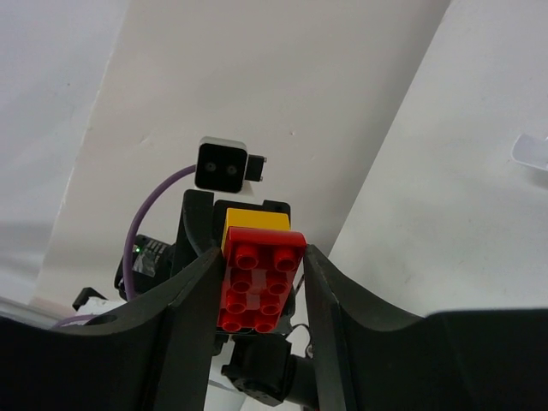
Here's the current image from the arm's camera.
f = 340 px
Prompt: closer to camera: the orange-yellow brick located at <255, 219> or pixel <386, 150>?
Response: The orange-yellow brick located at <255, 219>

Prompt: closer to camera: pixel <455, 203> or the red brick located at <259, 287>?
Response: The red brick located at <259, 287>

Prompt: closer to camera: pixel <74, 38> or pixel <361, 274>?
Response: Pixel <361, 274>

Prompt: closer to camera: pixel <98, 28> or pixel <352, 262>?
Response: Pixel <352, 262>

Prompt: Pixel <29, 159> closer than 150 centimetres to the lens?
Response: Yep

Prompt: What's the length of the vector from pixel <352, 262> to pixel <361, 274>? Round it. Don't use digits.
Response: Five centimetres

